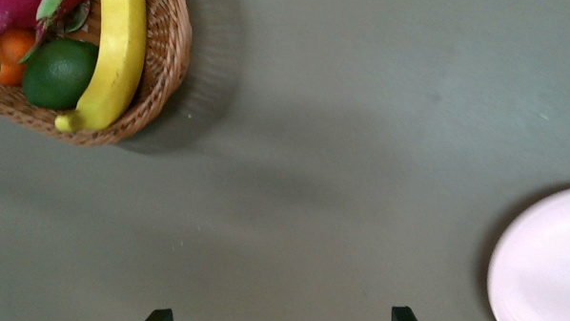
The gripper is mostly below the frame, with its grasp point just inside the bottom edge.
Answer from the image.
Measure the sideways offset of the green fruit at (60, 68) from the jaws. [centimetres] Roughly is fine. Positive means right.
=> -23
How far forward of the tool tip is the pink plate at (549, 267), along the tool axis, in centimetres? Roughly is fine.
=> 20
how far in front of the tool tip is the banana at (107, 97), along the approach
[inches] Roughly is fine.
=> 9
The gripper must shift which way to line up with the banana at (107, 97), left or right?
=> left
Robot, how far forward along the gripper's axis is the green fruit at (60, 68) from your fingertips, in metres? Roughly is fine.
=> 0.22
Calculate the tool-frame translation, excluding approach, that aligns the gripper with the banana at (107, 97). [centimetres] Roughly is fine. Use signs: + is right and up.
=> -19, 12
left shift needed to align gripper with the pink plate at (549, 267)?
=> No.
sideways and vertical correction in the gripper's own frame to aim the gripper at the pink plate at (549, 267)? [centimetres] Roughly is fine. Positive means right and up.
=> 26, -5
